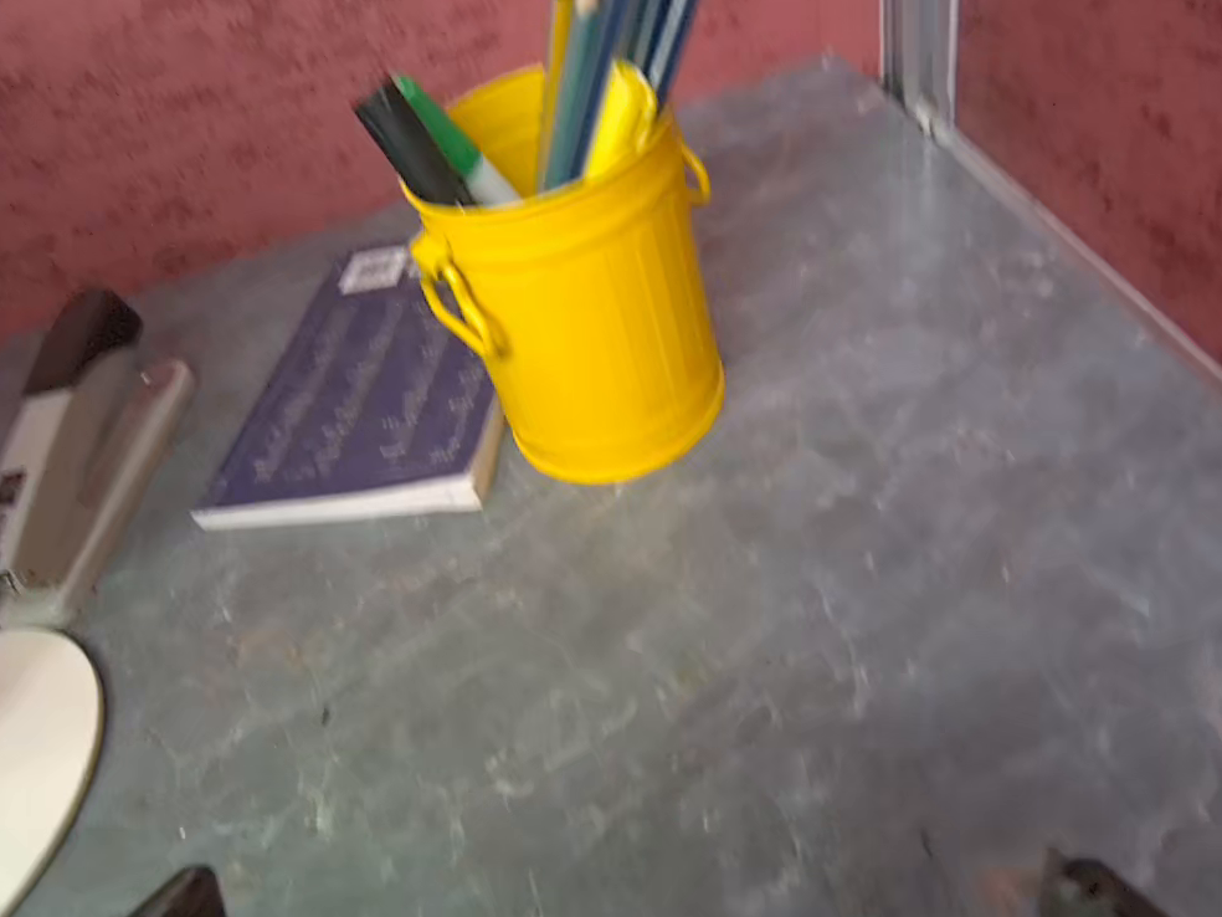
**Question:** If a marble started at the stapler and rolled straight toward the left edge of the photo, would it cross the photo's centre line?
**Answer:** no

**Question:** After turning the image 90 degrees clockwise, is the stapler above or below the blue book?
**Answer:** above

